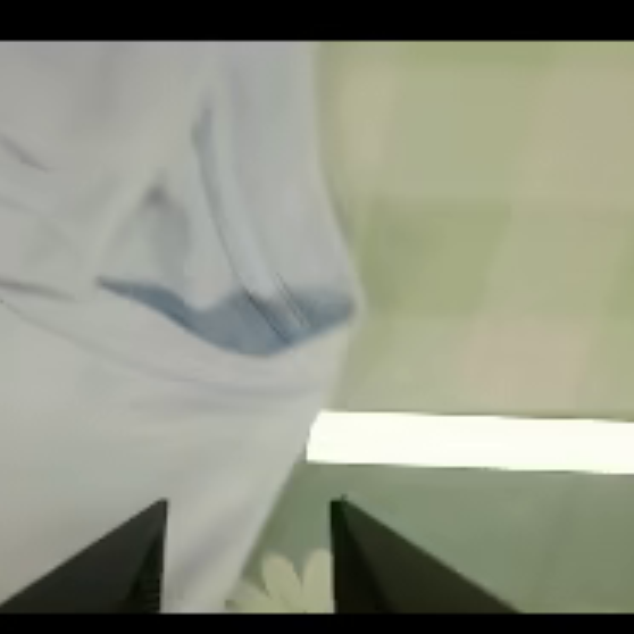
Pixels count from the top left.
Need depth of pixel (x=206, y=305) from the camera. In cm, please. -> The depth is 25 centimeters.
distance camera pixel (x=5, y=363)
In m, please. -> Approximately 0.25 meters.
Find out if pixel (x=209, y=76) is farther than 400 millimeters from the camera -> no
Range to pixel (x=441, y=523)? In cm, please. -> 31 centimeters.
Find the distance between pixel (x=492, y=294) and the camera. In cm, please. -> It's 26 centimeters away.
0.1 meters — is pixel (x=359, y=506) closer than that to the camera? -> no
